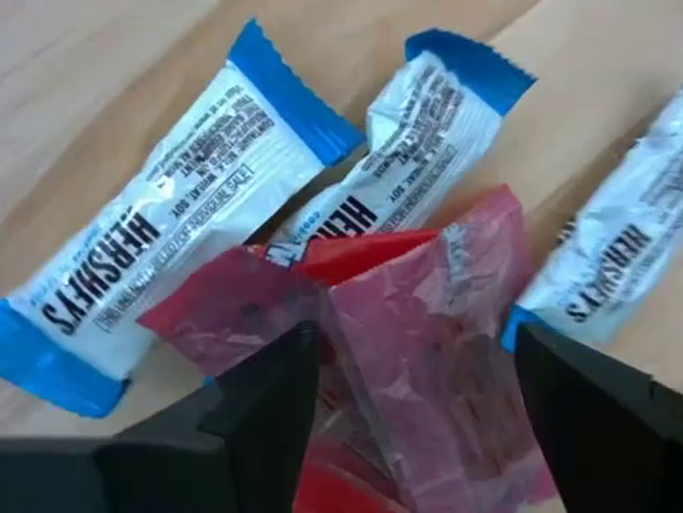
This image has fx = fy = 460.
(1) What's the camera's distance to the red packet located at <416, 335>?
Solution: About 103 mm from the camera.
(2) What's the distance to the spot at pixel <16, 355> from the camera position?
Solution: About 102 mm from the camera.
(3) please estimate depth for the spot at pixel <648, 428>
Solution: Estimated at 58 mm.
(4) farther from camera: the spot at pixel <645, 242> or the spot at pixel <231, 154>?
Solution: I think the spot at pixel <645, 242>.
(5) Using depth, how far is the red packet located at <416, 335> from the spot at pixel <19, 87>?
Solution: roughly 100 mm
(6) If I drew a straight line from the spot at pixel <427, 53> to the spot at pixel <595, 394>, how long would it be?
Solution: Somewhere around 75 mm.
